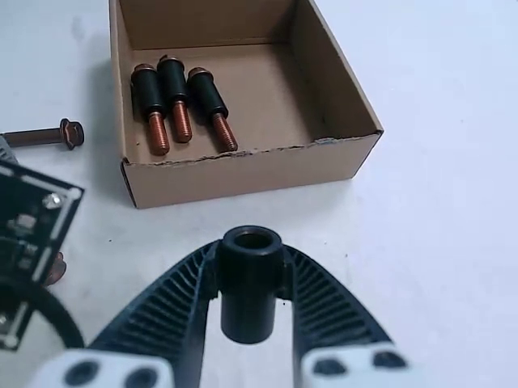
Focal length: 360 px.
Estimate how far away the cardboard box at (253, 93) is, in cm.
22.0
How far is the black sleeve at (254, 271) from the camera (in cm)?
12.8
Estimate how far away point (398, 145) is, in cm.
28.4
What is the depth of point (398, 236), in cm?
24.1
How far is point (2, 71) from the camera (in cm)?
27.2
